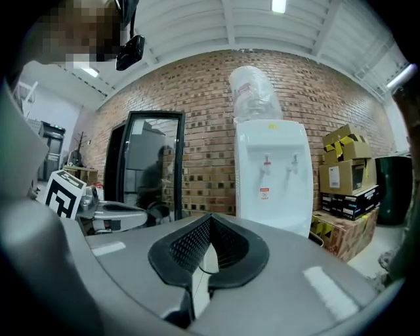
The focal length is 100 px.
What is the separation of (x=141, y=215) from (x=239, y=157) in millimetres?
324

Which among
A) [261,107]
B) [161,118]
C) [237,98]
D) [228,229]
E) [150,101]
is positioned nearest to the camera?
[228,229]

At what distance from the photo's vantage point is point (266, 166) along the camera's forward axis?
11.99 inches

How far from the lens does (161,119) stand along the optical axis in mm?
557

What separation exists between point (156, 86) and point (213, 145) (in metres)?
1.29

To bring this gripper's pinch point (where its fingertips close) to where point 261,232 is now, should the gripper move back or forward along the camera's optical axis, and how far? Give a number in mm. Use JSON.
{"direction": "back", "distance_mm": 42}

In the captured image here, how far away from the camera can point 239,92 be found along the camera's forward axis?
45.3 centimetres

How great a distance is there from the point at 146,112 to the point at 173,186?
49.0 centimetres

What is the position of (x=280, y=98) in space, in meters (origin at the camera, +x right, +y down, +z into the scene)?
(0.681, -0.654, 0.732)

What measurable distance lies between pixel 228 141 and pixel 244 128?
17.37 inches

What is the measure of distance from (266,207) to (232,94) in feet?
2.16

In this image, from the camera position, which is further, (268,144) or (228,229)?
(268,144)

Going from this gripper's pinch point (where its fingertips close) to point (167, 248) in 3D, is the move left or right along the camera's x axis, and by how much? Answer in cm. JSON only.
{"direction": "left", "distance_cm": 2.0}

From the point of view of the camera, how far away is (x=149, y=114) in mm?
526

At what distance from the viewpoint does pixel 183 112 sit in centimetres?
57.0

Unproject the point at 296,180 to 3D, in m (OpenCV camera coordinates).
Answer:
(0.331, 0.054, 0.314)

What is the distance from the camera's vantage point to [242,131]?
0.35 m

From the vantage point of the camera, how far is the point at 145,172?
514 millimetres

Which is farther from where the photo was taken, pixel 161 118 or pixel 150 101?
pixel 150 101

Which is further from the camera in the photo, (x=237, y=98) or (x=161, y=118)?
(x=161, y=118)

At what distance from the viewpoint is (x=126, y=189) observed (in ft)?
1.50

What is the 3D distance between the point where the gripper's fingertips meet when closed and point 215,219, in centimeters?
1.7

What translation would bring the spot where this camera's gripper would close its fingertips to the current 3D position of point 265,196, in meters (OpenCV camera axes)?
(0.211, 0.058, 0.229)

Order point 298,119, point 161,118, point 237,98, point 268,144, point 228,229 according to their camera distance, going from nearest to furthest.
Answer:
point 228,229, point 268,144, point 237,98, point 161,118, point 298,119

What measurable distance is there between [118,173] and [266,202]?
29.04 inches

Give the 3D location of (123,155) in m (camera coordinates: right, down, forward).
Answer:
(-0.508, -0.064, 0.467)

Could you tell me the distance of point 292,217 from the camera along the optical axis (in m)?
0.30
